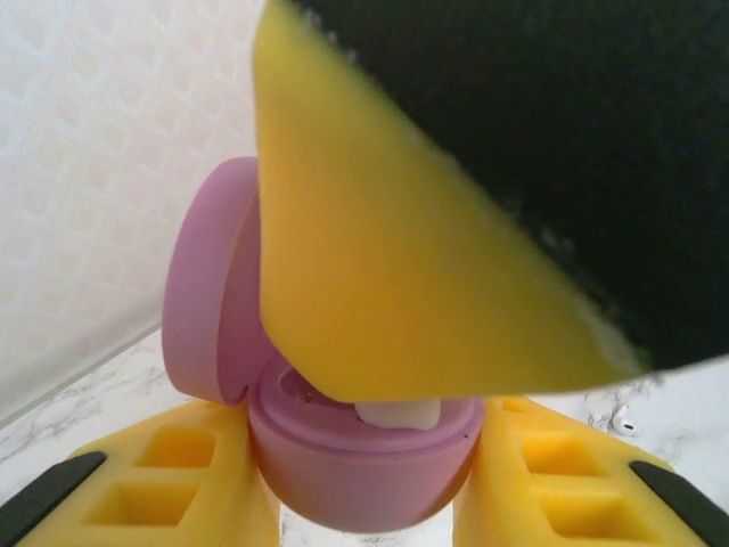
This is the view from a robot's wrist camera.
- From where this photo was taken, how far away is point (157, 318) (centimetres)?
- 58.2 centimetres.
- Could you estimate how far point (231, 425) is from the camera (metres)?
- I'd estimate 0.068 metres.
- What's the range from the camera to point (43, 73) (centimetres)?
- About 41.0 centimetres from the camera.
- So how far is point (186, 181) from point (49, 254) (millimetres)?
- My estimate is 173 millimetres.
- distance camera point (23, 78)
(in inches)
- About 15.7 inches.
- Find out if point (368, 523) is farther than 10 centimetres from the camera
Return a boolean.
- False
